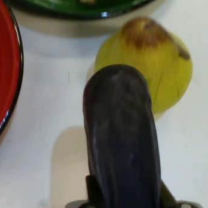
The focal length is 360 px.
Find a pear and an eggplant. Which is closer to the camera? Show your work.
Pear: pixel (166, 62), depth ~ 26.8 cm
Eggplant: pixel (121, 158), depth ~ 16.0 cm
Comparison: 16.0 < 26.8
Closer: eggplant
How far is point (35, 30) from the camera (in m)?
0.35
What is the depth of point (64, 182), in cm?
31.5
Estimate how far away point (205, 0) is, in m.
0.36
